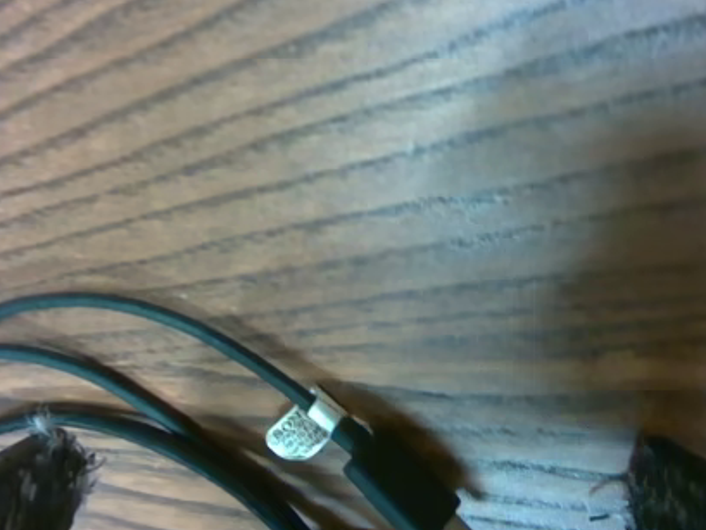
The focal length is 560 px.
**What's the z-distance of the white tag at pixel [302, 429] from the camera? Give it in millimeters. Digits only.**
120

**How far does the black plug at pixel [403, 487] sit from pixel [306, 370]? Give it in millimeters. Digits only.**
30

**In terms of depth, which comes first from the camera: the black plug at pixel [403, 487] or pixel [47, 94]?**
black plug at pixel [403, 487]

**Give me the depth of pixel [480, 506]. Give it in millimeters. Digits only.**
111

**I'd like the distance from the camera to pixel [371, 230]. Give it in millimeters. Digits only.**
108

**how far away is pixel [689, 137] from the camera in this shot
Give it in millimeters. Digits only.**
86

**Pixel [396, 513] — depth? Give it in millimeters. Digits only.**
104

